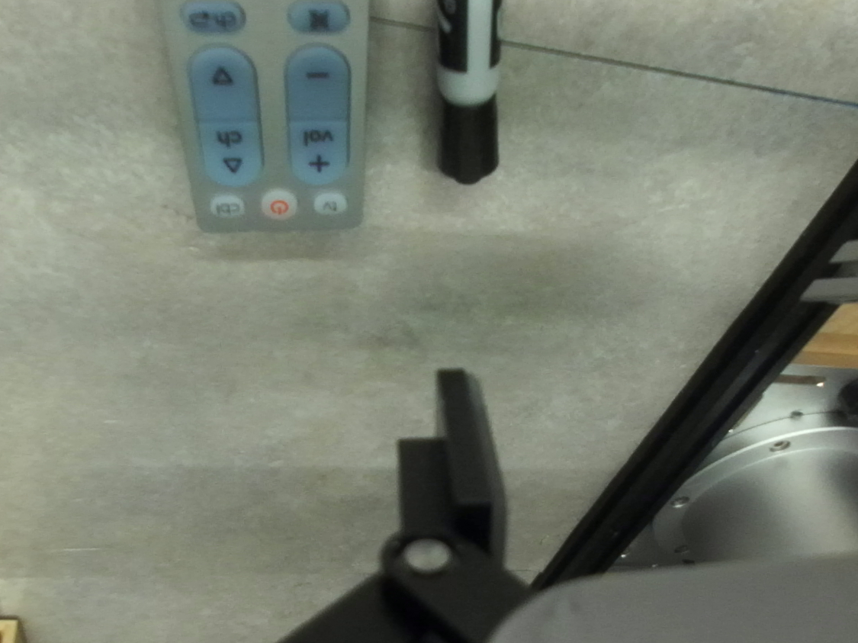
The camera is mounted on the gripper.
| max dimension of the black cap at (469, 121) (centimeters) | 2.2 |
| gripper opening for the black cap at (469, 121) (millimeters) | 16 |
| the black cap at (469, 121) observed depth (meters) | 0.221 |
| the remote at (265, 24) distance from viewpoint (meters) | 0.186 |
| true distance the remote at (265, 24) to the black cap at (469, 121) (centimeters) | 6.1 |
